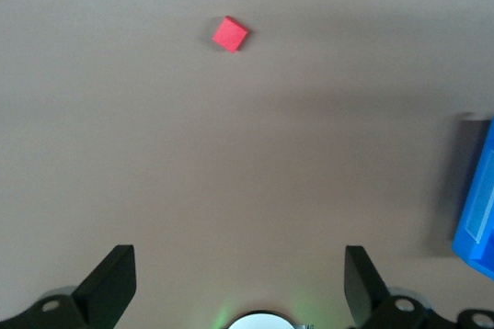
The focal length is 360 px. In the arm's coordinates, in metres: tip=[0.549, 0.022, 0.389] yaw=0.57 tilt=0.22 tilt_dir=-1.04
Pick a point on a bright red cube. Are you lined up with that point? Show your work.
Bright red cube: at (230, 34)
Spot straight below the gripper: (258, 96)
Offset right in the picture ≈ -0.035 m
Offset up in the picture ≈ 0.094 m
Picture right, in the arm's axes = (cos(yaw), sin(yaw)) = (cos(0.57), sin(0.57)) = (0.842, 0.540)
Picture up, in the arm's axes = (-sin(yaw), cos(yaw)) = (-0.540, 0.842)
Move = offset right × picture right + offset up × picture up = -0.035 × (0.842, 0.540) + 0.094 × (-0.540, 0.842) = (-0.080, 0.060) m
Goal = tip + move = (0.549, 0.022) + (-0.080, 0.060) = (0.469, 0.082) m
Length of the move = √((-0.080)² + 0.060²) = 0.100 m
Lined up (within 0.02 m)? 0.100 ≥ 0.02, so no
